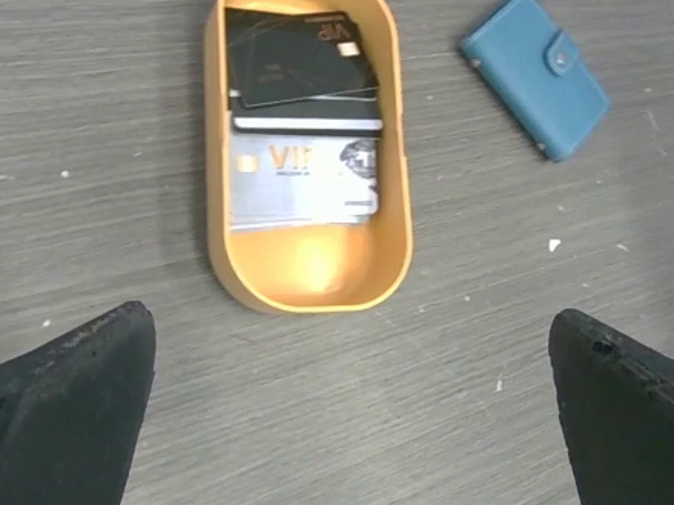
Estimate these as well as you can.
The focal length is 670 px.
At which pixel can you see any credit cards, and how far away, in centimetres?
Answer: (304,117), 35.5 cm
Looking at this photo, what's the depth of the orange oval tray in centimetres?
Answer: 32.5 cm.
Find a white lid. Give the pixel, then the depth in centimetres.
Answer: Not in view.
